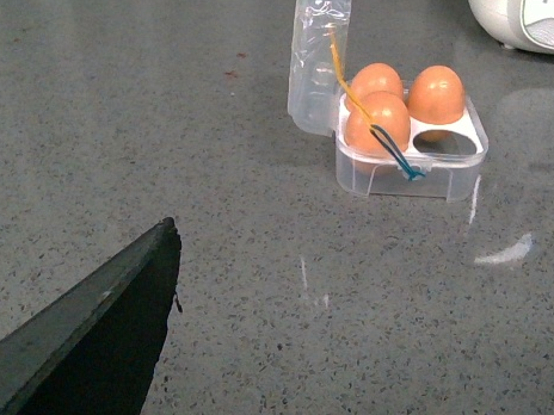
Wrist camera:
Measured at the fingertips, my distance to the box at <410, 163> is 19 cm.
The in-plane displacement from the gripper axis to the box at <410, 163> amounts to 4 cm right and 9 cm down.
